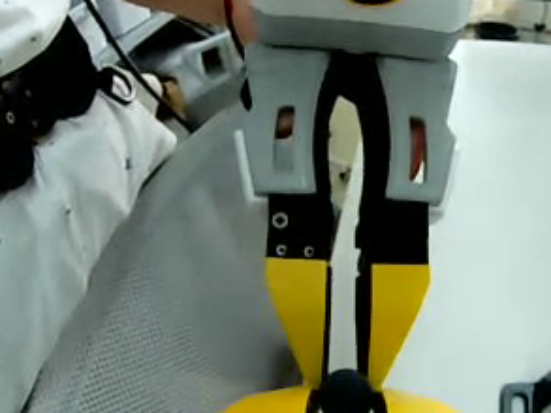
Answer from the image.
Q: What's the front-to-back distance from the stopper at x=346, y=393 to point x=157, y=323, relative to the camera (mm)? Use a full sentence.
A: Point x=157, y=323 is farther from the camera than the stopper at x=346, y=393 by 154 millimeters.
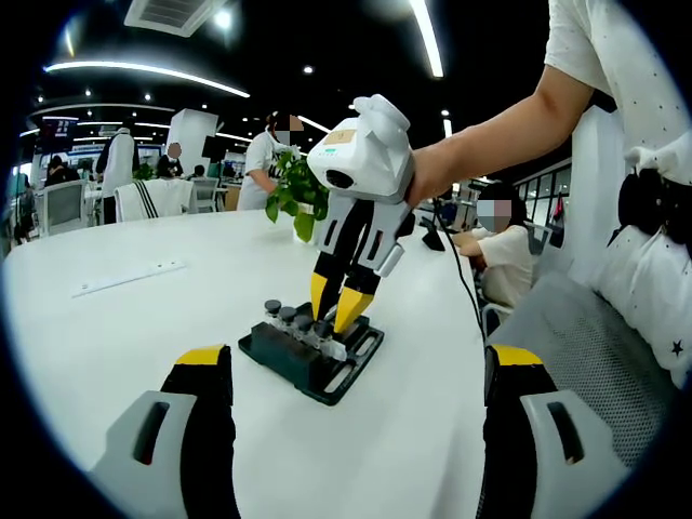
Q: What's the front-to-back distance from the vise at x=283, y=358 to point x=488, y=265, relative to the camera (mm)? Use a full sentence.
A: Point x=488, y=265 is farther from the camera than the vise at x=283, y=358 by 740 millimeters.
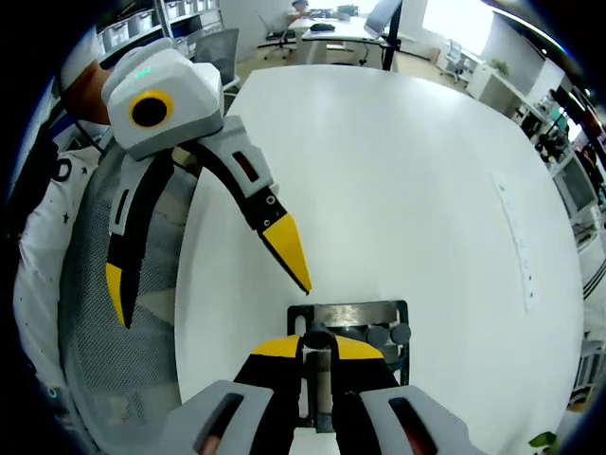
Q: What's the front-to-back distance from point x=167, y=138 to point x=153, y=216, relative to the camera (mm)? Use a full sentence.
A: Point x=153, y=216 is farther from the camera than point x=167, y=138 by 134 millimeters.
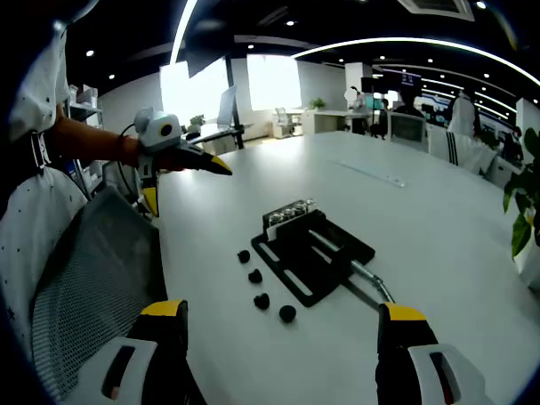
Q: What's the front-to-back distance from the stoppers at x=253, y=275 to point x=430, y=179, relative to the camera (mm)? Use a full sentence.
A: Point x=430, y=179 is farther from the camera than the stoppers at x=253, y=275 by 229 millimeters.
